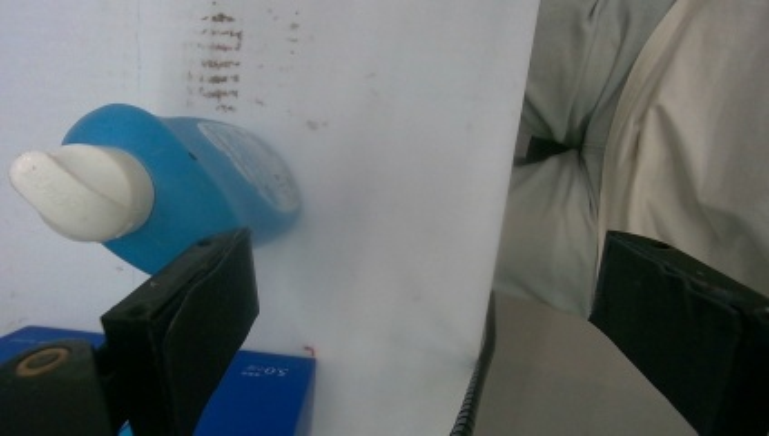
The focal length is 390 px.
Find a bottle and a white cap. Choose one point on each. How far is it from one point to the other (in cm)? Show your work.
Bottle: pixel (153, 182), depth ≈ 14.3 cm
White cap: pixel (84, 184), depth ≈ 12.3 cm
Gap in the image plane ≈ 1.1 cm
Depth gap = 14.3 - 12.3 = 2.0 cm
Total distance = √(gap in the image plane² + depth gap²) = √(1.1² + 2.0²) = 2.3 cm
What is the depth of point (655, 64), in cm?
38.3
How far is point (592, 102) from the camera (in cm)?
43.2
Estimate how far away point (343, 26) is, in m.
0.297
